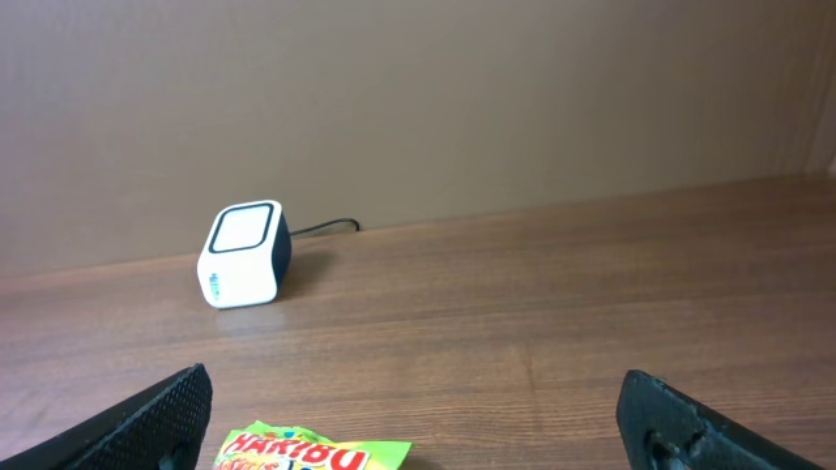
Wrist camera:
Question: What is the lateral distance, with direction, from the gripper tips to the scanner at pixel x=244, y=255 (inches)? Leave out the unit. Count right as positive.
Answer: -7.7

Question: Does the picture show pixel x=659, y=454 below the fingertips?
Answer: yes

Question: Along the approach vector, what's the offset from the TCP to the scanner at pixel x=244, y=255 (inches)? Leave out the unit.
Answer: 14.0

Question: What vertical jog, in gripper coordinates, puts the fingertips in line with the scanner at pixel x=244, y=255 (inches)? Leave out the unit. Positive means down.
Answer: 6.0

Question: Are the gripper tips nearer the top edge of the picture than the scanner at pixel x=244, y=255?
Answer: no

